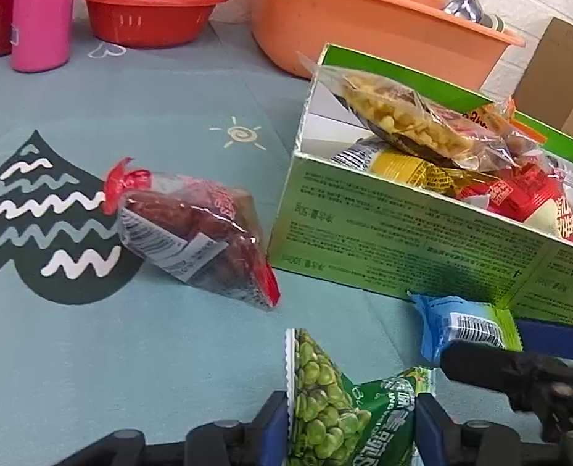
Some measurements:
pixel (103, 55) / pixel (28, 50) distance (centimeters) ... 8.9
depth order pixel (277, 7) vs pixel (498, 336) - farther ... pixel (277, 7)
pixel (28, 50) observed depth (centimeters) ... 37.3
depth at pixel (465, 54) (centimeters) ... 46.6
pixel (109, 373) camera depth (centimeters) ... 17.6
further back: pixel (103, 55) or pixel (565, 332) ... pixel (103, 55)
